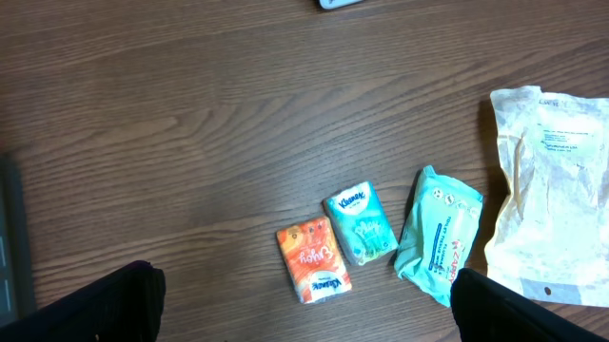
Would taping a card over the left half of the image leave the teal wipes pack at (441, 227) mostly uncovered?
yes

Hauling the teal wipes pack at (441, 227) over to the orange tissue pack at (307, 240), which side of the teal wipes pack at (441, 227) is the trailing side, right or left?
right

